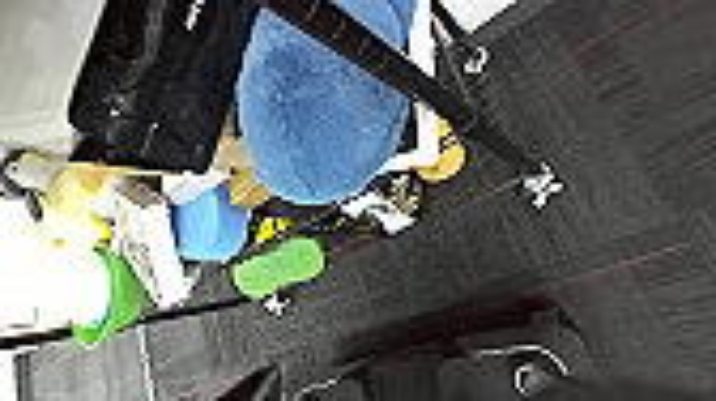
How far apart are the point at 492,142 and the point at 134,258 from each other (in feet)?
2.146

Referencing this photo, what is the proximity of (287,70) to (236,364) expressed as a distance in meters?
1.428

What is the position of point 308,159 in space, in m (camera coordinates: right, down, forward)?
(-0.032, -0.036, 0.303)

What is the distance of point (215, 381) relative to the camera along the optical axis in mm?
1515

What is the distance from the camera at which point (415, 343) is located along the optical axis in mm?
1045

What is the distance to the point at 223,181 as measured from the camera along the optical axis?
574 millimetres

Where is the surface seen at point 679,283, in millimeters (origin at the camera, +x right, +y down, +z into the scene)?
(662, 159, 736)

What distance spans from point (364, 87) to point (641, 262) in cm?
79.3

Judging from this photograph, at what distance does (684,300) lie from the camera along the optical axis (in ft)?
2.396

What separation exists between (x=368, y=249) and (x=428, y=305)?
24.5 cm

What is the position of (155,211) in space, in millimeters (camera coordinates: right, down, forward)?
(-295, 11, 570)

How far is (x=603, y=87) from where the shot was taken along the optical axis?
2.750 ft

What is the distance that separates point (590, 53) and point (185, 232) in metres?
0.950

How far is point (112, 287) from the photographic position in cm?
72.9

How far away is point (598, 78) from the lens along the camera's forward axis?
84.4 centimetres

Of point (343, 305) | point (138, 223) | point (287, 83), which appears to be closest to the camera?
point (287, 83)

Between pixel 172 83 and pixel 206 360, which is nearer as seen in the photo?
pixel 172 83

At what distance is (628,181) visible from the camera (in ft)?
2.616

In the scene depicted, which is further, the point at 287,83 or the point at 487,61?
the point at 487,61

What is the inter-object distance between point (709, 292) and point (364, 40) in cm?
87.0

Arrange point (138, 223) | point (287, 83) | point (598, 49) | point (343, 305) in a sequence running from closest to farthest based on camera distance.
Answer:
point (287, 83) → point (138, 223) → point (598, 49) → point (343, 305)

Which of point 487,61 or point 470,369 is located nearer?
point 470,369

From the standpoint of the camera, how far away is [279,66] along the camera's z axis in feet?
0.957
